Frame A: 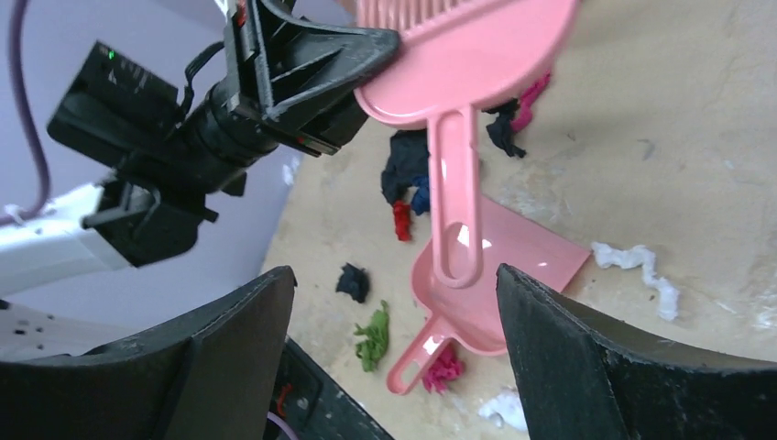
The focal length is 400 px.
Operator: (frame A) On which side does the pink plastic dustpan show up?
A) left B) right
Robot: B
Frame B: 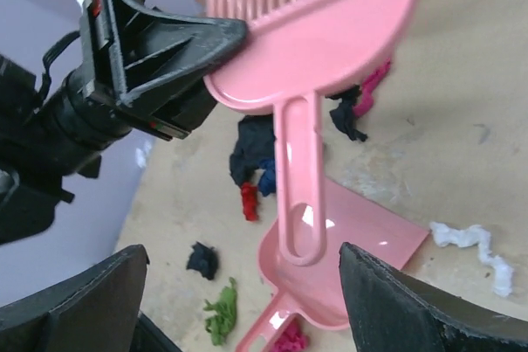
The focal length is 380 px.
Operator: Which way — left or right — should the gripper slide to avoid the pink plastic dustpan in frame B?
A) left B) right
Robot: A
